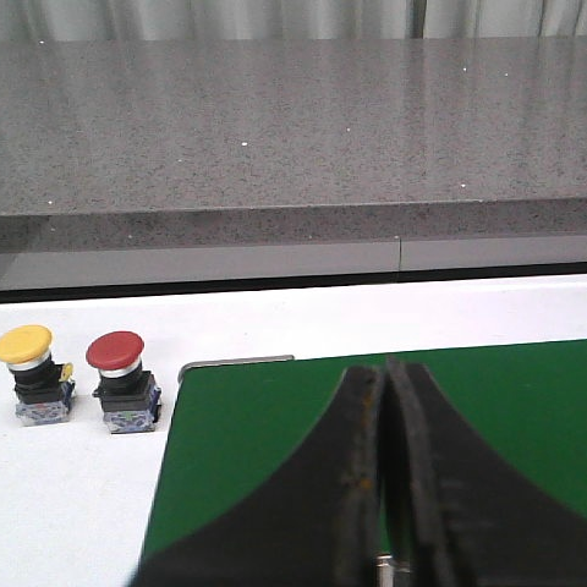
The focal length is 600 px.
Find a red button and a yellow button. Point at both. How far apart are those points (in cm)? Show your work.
Red button: pixel (113, 351), depth ≈ 42.9 cm
Yellow button: pixel (22, 343), depth ≈ 43.8 cm
Gap across the image ≈ 6.9 cm
Depth gap = 43.8 − 42.9 = 0.9 cm
Straight-line distance = √(gap across the image² + depth gap²) = √(6.9² + 0.9²) = 7.0 cm
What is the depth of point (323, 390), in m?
0.406
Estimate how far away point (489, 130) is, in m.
0.724
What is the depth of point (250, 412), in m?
0.390
